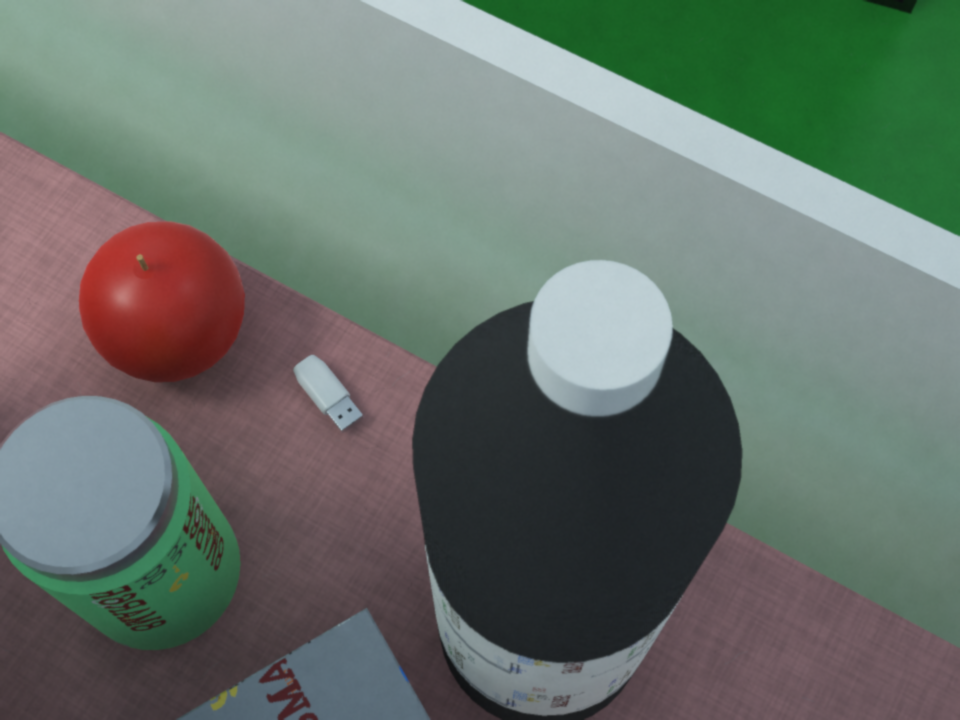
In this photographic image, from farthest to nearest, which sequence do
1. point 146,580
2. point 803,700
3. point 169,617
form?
point 803,700 → point 169,617 → point 146,580

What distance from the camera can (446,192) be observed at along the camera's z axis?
0.635 m

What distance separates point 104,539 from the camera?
44.6 centimetres

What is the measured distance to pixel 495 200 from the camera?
0.615 m

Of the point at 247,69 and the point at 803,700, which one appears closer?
the point at 803,700

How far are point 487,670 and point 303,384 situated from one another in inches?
7.56

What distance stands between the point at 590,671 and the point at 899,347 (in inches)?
8.01

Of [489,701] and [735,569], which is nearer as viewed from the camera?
[489,701]

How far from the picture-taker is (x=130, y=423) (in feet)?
1.515

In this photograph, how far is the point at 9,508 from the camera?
450 millimetres

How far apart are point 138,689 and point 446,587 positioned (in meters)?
0.221

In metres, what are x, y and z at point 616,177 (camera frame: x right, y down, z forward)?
(0.056, -0.075, 0.541)

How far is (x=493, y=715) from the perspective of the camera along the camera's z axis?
1.807 ft

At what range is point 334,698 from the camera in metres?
0.487

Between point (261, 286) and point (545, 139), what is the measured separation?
6.49 inches

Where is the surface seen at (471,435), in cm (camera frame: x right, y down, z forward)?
(-0.2, 1.8, 32.2)

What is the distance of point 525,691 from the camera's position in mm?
464
